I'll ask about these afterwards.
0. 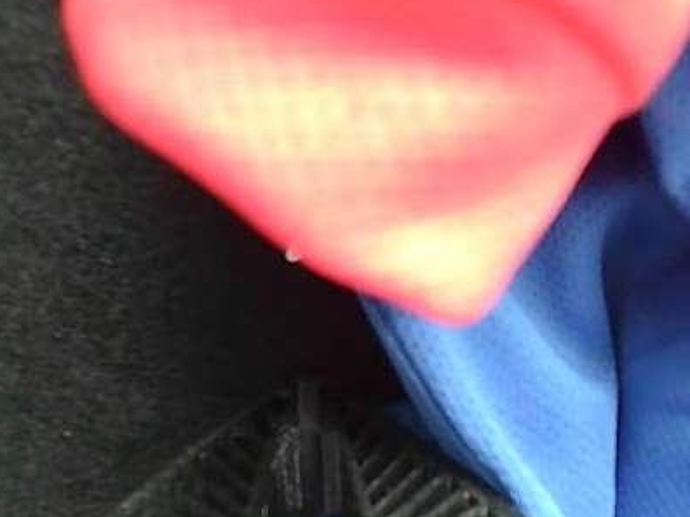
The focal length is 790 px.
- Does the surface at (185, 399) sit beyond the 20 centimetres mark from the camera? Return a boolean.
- False
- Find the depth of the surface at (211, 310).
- 14 centimetres
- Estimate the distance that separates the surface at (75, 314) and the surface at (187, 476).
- 6 centimetres
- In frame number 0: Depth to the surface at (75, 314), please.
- 15 centimetres
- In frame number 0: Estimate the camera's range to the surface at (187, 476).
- 10 centimetres
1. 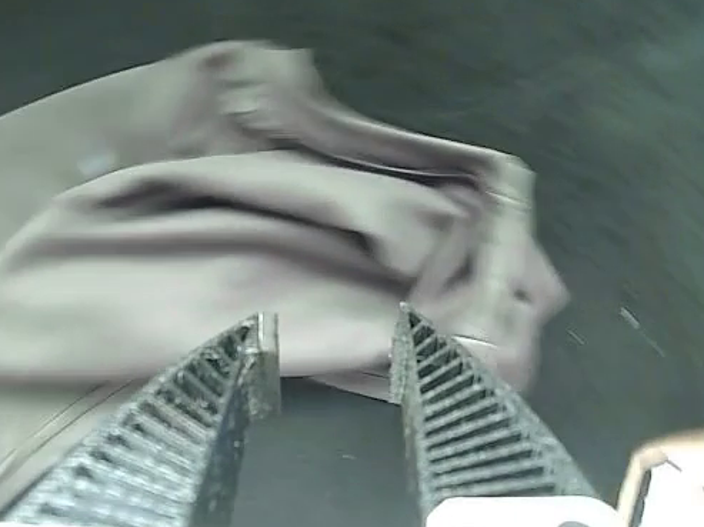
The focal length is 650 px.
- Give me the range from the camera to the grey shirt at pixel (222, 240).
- 30 centimetres
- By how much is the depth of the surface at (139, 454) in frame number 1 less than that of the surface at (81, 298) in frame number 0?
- 6 centimetres
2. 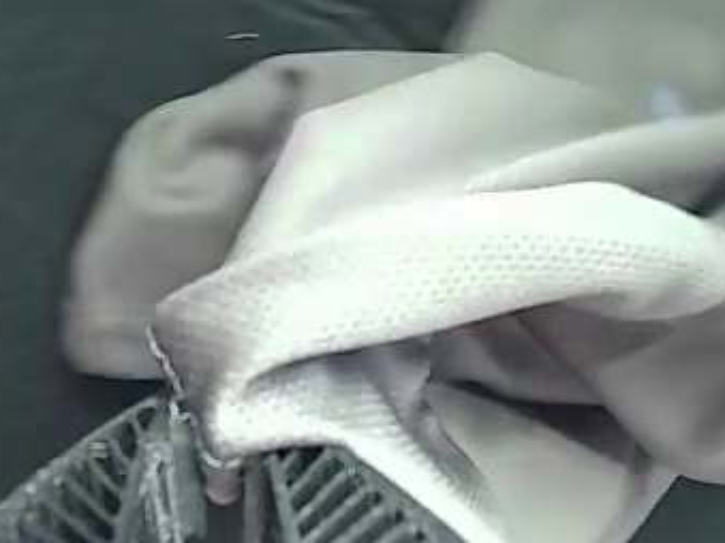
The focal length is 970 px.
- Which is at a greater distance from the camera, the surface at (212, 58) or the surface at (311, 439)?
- The surface at (212, 58)
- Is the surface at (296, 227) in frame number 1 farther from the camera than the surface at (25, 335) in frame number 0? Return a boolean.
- True
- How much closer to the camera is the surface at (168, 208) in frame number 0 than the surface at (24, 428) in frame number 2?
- 12 centimetres
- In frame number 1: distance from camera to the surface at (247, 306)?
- 30 centimetres
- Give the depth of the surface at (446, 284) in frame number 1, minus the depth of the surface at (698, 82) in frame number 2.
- 6 centimetres
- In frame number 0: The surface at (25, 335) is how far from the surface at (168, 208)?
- 4 centimetres
